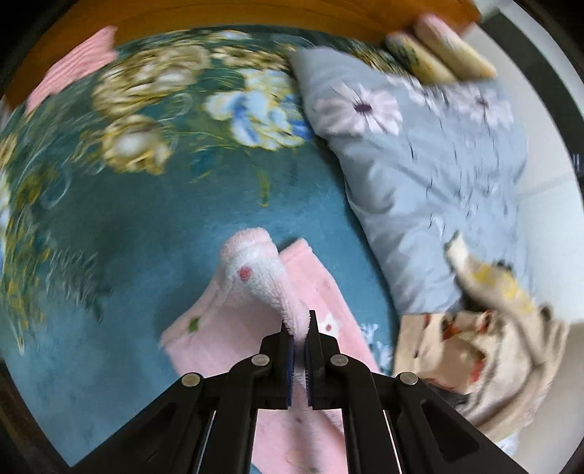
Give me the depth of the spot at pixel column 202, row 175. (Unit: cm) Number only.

23.8

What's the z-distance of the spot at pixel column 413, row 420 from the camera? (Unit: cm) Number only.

4.5

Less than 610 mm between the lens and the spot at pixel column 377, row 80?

yes

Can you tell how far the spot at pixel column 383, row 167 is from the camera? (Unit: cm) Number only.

26.5

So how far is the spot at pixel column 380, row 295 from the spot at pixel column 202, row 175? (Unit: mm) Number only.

279

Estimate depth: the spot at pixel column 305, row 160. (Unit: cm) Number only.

29.5

